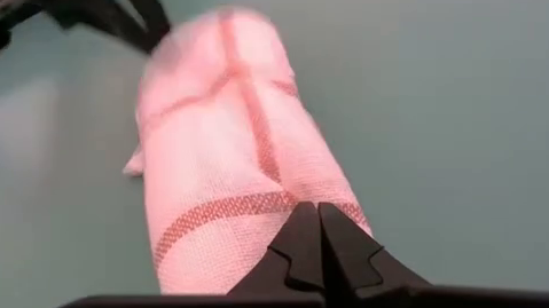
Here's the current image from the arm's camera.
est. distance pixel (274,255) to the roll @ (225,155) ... 58 mm.
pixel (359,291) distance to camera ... 60 mm.
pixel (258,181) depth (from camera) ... 115 mm.
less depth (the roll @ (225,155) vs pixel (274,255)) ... Pixel (274,255).
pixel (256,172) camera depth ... 117 mm.
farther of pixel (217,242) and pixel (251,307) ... Pixel (217,242).
